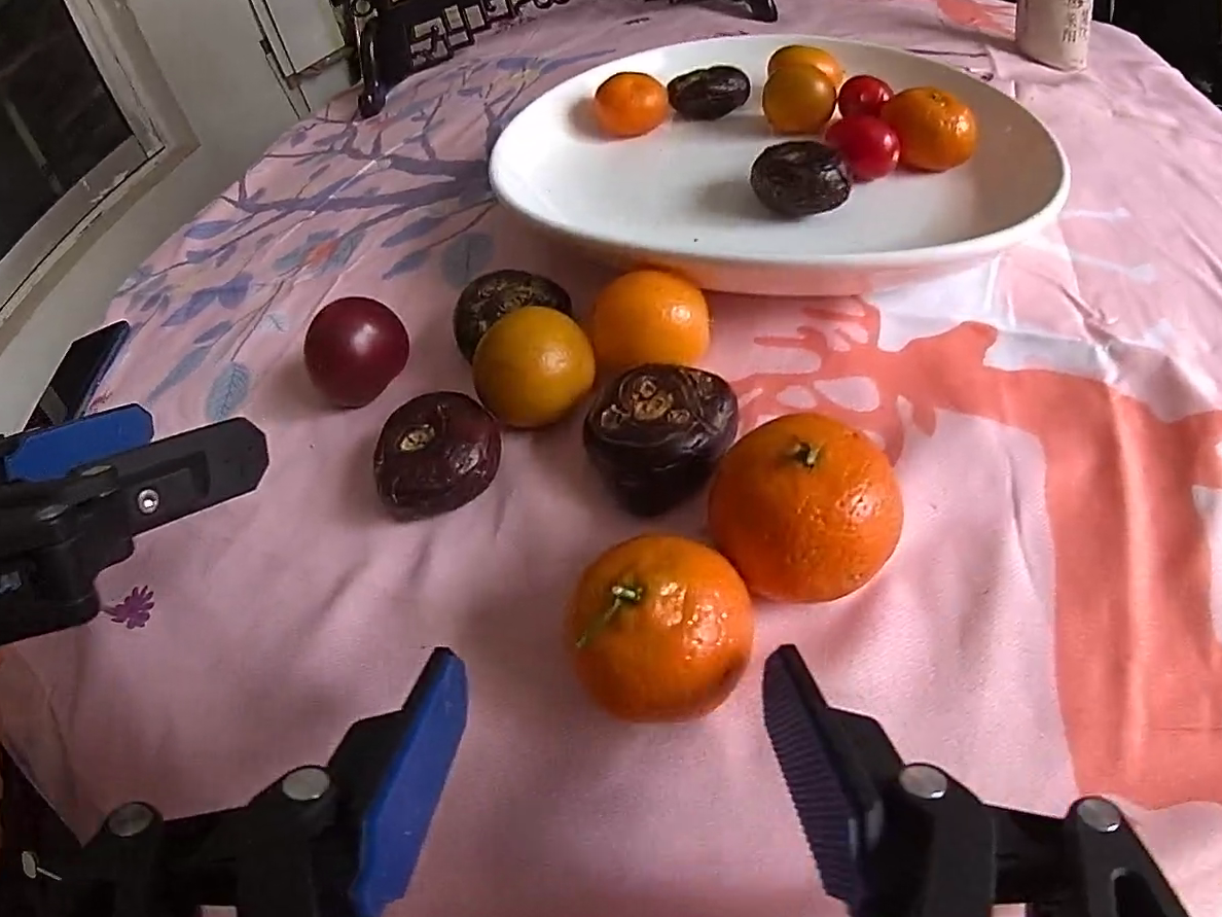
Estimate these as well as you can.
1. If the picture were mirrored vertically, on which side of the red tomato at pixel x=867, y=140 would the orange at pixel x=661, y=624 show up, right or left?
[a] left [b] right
[a]
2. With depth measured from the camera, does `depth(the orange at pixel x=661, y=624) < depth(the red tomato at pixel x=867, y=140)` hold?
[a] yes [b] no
[a]
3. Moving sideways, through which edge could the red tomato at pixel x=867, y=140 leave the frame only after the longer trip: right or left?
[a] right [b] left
[b]
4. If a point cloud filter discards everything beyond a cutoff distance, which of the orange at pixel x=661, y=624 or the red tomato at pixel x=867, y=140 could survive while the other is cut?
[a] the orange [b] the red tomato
[a]
